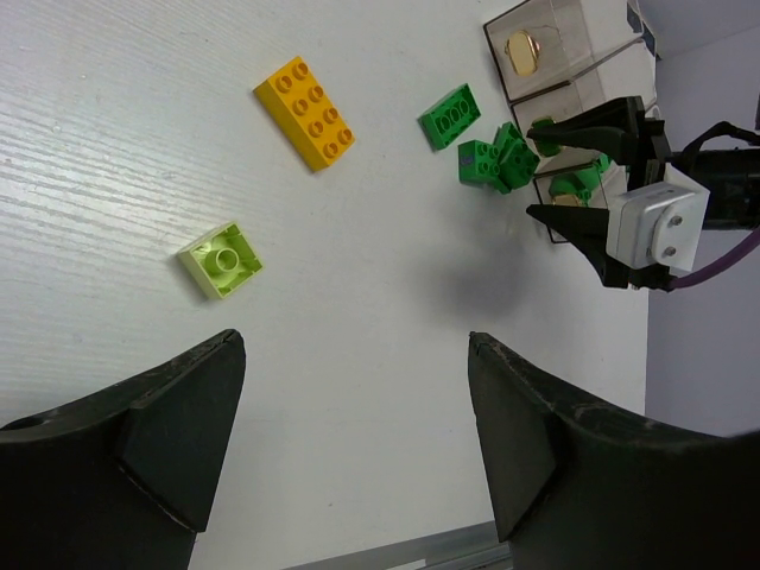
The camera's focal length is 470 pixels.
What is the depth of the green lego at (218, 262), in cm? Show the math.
Real span ≈ 3.5 cm
Opposite edges: (194, 279), (248, 244)
Span in the image = √((248 - 194)² + (279 - 244)²) = 64 px
Distance = focal length × real span / span in the image = 470 × 3.5 / 64 = 25.7 cm
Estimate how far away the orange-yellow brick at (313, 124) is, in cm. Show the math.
Real span ≈ 6.2 cm
Opposite edges: (275, 72), (338, 157)
Span in the image = √((338 - 275)² + (157 - 72)²) = 106 px
Distance = focal length × real span / span in the image = 470 × 6.2 / 106 = 27.5 cm
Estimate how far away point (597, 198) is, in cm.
45.9
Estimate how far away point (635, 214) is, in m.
0.261
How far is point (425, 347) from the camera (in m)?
0.381
